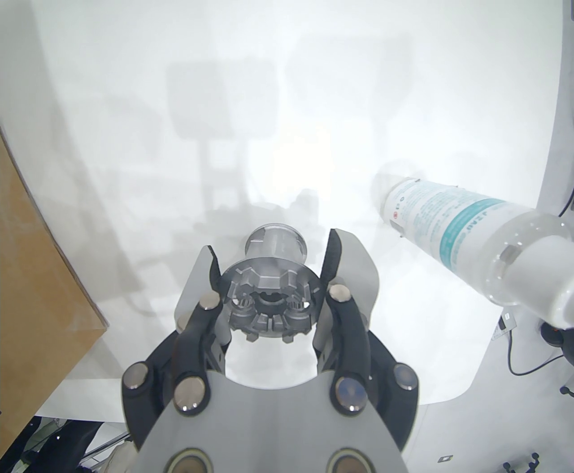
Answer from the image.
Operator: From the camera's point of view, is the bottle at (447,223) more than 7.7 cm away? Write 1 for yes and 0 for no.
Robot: 1
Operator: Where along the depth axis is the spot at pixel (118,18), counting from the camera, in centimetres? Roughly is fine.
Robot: approx. 12 cm
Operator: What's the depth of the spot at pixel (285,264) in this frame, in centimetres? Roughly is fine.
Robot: approx. 10 cm
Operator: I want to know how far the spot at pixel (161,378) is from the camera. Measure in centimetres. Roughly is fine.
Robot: approx. 7 cm
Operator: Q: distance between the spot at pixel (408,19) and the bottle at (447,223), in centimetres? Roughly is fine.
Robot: approx. 12 cm
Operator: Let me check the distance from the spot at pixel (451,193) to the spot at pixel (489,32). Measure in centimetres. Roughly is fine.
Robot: approx. 11 cm
